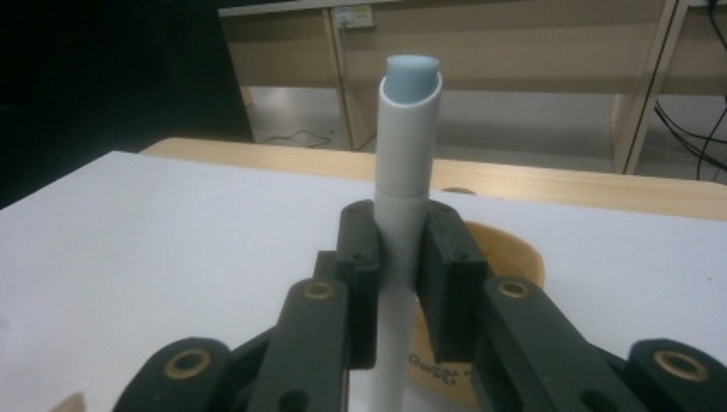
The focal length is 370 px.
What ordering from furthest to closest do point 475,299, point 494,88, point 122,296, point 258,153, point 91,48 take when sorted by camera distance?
point 494,88 > point 91,48 > point 258,153 > point 122,296 > point 475,299

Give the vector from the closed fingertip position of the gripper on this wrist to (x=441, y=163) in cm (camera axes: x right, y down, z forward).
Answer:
(8.6, -5.7, 34.0)

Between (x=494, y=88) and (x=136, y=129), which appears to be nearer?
(x=136, y=129)

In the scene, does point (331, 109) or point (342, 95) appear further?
point (331, 109)

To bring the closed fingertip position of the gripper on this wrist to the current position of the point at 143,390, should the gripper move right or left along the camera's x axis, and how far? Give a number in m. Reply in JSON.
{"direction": "left", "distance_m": 0.039}

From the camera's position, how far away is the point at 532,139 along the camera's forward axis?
176.6cm

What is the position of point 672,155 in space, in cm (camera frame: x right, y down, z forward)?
(125.7, -20.6, 150.0)

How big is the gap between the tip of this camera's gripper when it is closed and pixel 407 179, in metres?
0.033

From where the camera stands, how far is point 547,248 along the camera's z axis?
0.294 meters

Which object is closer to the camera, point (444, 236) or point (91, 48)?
point (444, 236)

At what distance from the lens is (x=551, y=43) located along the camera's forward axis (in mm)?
1267

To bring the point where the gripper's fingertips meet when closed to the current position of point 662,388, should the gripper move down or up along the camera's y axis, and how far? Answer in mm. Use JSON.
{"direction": "down", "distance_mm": 18}

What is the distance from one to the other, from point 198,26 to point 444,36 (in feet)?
2.865

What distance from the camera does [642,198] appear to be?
1.158 feet

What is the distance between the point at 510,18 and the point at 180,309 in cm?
138.2

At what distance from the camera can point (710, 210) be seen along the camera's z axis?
1.072 feet

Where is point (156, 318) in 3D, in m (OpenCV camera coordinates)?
(-0.162, 0.088, 0.291)

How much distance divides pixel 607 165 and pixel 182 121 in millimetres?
1645

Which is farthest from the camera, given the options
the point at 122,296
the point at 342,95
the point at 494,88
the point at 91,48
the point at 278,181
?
the point at 342,95

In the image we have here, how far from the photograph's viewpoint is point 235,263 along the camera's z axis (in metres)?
0.331

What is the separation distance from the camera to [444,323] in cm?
7.7

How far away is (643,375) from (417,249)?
4.9 centimetres

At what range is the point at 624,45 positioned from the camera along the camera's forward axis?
3.892 feet

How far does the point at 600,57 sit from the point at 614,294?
129.1cm

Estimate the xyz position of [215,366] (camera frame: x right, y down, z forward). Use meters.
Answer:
(-0.022, 0.024, 0.056)

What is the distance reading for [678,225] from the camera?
292 mm

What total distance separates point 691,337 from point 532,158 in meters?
1.549
